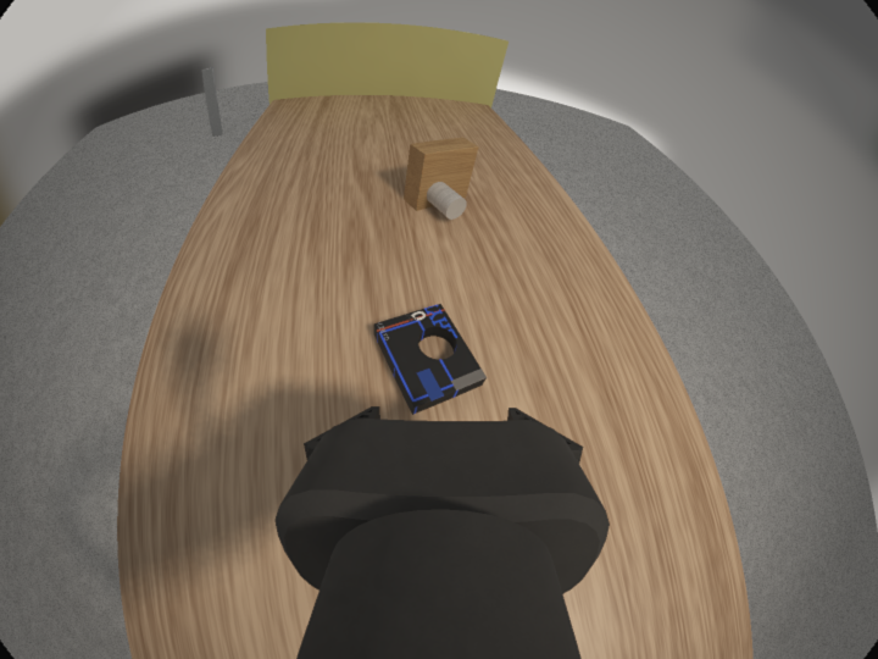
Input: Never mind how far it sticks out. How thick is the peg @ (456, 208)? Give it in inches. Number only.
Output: 1.2
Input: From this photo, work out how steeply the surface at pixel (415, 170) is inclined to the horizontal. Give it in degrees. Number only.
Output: 90
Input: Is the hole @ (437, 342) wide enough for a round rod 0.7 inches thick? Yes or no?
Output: Yes.
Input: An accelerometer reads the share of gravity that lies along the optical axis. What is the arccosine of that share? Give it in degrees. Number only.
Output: 36
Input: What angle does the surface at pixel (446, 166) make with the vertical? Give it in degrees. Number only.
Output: 0
